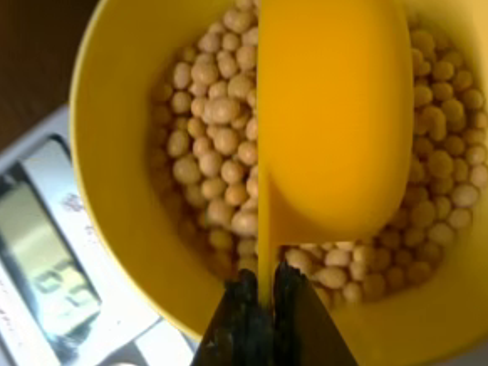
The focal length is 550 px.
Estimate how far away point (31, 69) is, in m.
0.221
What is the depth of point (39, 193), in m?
0.188
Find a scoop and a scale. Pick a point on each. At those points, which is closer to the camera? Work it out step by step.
Scoop: pixel (334, 49), depth ≈ 10.4 cm
Scale: pixel (88, 355), depth ≈ 17.6 cm
Compare the depths: 10.4 < 17.6
Closer to the camera: scoop
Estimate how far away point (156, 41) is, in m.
0.161
